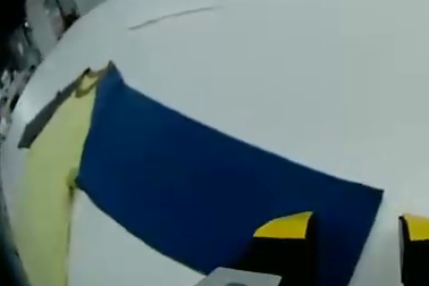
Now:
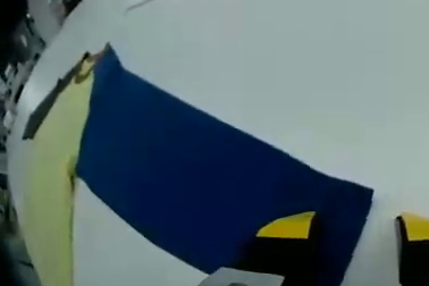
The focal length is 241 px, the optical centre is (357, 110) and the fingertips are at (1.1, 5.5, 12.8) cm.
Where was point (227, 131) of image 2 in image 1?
[229, 142]
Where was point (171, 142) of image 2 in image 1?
[174, 152]
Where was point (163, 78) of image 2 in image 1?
[166, 95]
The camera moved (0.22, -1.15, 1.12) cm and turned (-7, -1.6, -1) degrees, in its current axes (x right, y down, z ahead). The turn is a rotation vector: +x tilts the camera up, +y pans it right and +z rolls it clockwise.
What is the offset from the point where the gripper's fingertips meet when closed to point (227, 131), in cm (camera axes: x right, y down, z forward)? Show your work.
Match in image 1: (229, 142)
Lens distortion: too large to triangulate
Depth by eye: about 14.5 cm
Right of the camera: about -8.8 cm
Down from the camera: about 1.4 cm
Offset = (right, down, depth) - fingertips = (-8.8, 1.4, 14.5) - (1.1, 5.5, 12.8) = (-9.9, -4.1, 1.7) cm
Would closing now pinch that exact spot? no
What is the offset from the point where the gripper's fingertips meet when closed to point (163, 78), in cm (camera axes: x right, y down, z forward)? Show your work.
Match in image 1: (166, 95)
Lens distortion: too large to triangulate
Depth by eye: about 17.6 cm
Right of the camera: about -18.8 cm
Down from the camera: about -3.1 cm
Offset = (right, down, depth) - fingertips = (-18.8, -3.1, 17.6) - (1.1, 5.5, 12.8) = (-19.9, -8.6, 4.8) cm
Would closing now pinch that exact spot? no
